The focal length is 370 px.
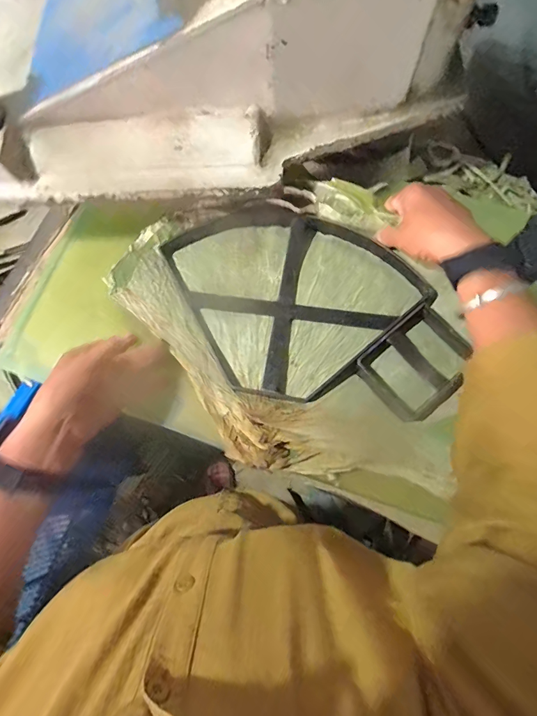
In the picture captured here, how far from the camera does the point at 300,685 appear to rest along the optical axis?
0.195m

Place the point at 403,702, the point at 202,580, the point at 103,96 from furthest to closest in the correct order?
1. the point at 103,96
2. the point at 202,580
3. the point at 403,702

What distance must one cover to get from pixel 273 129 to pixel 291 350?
244 millimetres

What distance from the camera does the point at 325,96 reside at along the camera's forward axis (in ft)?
1.264

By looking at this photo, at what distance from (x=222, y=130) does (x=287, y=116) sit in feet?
0.238

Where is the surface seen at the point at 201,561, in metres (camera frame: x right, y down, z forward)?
(-0.052, 0.158, 0.288)

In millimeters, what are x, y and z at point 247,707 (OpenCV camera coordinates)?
(-11, 174, 185)

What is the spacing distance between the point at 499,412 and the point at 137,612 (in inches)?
12.02

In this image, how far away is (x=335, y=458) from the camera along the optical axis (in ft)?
1.303

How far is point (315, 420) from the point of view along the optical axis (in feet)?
1.289

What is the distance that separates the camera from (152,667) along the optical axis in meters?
0.209

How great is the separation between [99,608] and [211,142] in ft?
1.419

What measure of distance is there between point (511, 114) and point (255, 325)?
97.8cm

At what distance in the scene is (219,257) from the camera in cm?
45.6

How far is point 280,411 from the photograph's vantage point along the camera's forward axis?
0.394 metres

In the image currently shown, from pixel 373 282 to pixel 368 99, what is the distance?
0.192 meters

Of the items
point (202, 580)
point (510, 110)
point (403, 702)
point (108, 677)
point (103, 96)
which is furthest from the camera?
point (510, 110)

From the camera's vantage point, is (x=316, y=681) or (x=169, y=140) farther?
(x=169, y=140)

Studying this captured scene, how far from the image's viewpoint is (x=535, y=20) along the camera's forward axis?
79.7 cm

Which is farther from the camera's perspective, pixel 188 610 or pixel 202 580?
pixel 202 580

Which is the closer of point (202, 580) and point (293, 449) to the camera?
point (202, 580)

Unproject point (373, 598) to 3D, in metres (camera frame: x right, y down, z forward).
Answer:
(0.075, 0.172, 0.266)

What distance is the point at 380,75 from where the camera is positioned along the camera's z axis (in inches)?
14.69
